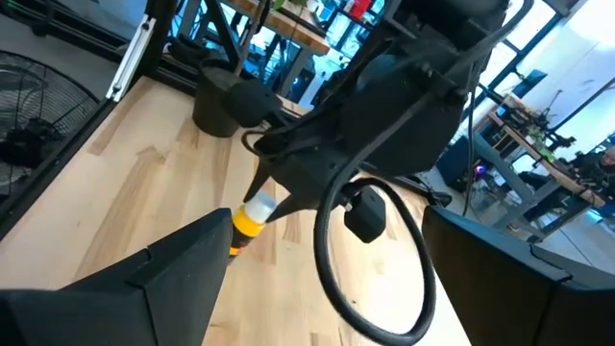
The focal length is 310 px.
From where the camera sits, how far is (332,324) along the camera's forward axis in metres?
0.40

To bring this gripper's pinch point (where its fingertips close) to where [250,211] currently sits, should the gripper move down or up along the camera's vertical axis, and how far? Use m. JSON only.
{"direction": "down", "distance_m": 0.023}

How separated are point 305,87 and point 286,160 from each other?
222.5 centimetres

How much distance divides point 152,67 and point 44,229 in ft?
1.19

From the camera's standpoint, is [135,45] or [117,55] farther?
[117,55]

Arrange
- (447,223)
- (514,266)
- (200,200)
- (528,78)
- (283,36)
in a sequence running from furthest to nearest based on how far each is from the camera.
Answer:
(528,78)
(283,36)
(200,200)
(447,223)
(514,266)

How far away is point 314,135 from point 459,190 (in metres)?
3.71

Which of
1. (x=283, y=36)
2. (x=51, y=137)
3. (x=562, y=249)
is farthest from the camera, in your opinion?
(x=562, y=249)

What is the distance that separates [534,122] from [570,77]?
0.76 meters

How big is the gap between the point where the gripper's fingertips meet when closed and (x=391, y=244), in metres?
0.52

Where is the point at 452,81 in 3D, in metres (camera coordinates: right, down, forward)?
(0.079, -0.048, 0.170)

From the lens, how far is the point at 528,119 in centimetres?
342.3

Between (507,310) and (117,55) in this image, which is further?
(117,55)

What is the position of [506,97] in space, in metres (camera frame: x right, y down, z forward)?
(2.345, -0.855, 3.659)

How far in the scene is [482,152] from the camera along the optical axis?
11.209 ft

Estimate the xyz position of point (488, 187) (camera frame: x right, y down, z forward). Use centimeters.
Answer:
(197.9, 18.9, 340.7)

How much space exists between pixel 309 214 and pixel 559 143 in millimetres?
4050

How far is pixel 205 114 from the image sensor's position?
20.81 inches

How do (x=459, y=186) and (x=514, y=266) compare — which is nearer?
(x=514, y=266)

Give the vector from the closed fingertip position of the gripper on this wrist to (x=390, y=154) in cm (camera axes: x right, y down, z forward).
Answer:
(4.1, -2.8, 8.3)

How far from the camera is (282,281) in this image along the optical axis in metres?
0.41

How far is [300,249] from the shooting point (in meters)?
0.46

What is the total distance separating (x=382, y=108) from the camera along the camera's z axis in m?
0.18

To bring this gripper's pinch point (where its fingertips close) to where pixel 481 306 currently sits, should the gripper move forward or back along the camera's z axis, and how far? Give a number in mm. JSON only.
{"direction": "back", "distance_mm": 26}

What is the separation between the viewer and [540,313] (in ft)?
0.21

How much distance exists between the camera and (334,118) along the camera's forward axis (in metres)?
0.26

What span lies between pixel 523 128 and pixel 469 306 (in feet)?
13.43
